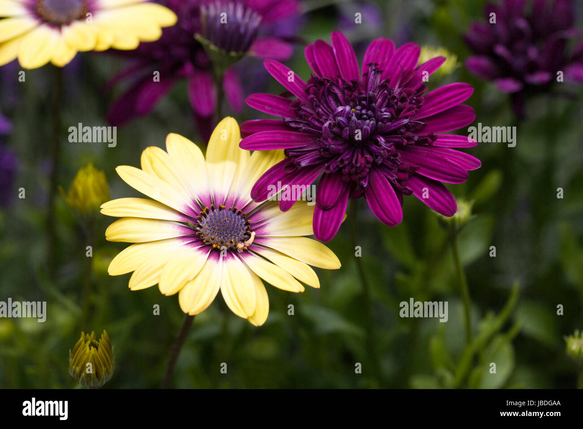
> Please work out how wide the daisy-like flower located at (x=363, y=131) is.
59 mm
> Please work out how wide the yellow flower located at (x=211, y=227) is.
61 mm
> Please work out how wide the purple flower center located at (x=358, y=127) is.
38 mm
